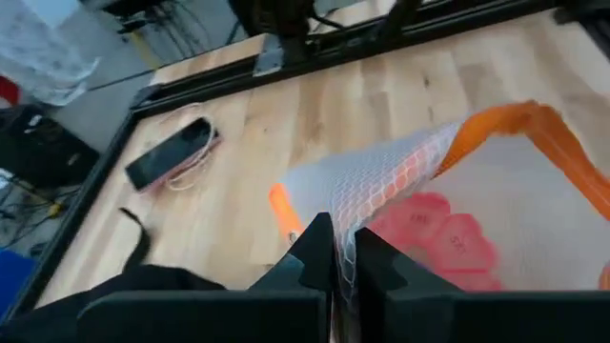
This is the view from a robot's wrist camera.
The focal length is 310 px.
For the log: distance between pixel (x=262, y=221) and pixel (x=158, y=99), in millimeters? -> About 416 millimeters.
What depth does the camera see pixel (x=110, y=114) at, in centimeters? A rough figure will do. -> About 275 centimeters.
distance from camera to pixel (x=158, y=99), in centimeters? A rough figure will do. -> About 63 centimeters.
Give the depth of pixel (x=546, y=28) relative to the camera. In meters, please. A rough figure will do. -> About 0.39 meters.
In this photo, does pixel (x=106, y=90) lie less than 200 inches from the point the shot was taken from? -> Yes.
